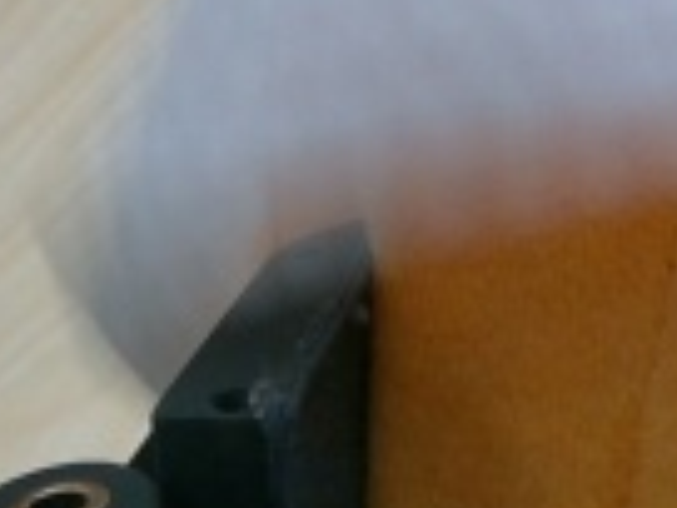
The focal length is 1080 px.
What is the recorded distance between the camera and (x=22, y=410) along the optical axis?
23.4 cm

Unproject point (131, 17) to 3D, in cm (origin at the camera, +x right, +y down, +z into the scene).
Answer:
(-5.7, -6.9, 33.2)

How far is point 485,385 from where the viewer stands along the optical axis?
89 mm

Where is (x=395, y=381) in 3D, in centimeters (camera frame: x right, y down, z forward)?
(0.5, 1.1, 9.3)

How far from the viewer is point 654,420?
8.3 centimetres

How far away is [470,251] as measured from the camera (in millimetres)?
88

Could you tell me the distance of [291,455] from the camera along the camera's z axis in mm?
74

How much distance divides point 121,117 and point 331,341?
226 millimetres

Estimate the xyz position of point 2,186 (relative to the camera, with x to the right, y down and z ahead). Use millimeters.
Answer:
(-79, -17, 287)

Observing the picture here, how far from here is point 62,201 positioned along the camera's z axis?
27.9 cm

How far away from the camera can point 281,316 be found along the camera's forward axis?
0.086 metres

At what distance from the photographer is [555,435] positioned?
0.087 m

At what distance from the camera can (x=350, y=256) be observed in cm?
9.4
